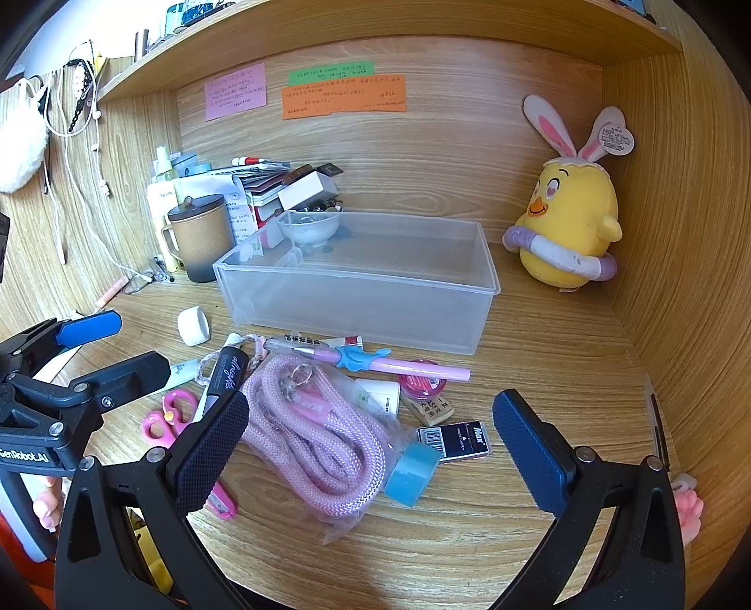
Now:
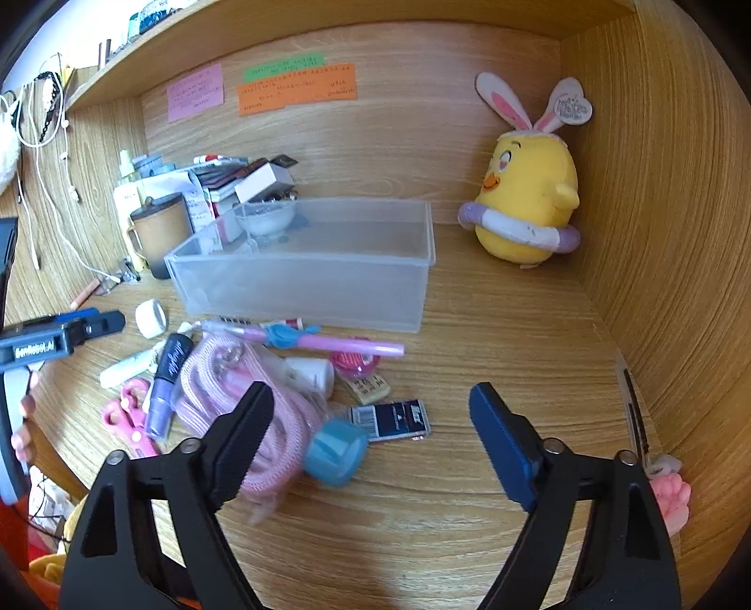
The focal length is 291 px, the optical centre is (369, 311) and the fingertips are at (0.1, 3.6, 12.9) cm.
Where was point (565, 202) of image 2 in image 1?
[610, 235]
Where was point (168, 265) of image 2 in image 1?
[217, 273]
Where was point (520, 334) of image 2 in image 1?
[563, 359]
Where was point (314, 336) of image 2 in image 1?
[386, 360]
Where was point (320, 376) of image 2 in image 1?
[393, 400]
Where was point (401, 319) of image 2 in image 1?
[457, 342]
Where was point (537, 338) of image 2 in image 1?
[577, 362]
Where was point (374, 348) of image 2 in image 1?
[442, 372]
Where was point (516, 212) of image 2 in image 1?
[563, 240]
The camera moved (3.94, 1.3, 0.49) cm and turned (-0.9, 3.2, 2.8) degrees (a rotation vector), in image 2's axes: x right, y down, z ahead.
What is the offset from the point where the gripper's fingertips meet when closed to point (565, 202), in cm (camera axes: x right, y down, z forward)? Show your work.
Match in image 1: (610, 235)
Lens distortion: too large to triangulate
Depth ~ 21.9 cm
Right of the camera ~ 18.8 cm
Down from the camera ~ -10.5 cm
Offset = (right, down, depth) - fingertips = (18.8, -10.5, 21.9) - (0.1, 3.6, 12.9) = (18.7, -14.1, 9.0) cm
Between the fingers? no
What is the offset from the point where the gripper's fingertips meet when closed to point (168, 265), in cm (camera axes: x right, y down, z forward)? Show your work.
Match in image 1: (217, 273)
Lens distortion: too large to triangulate
Depth ~ 24.1 cm
Right of the camera ~ -20.4 cm
Down from the camera ~ -4.7 cm
Offset = (right, down, depth) - fingertips = (-20.4, -4.7, 24.1) - (0.1, 3.6, 12.9) = (-20.5, -8.3, 11.2) cm
Between the fingers? no
